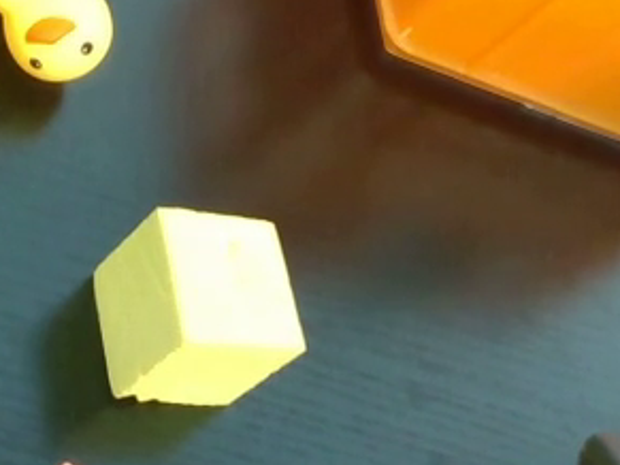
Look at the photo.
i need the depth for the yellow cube about 12 inches
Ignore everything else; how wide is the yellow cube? about 2 inches
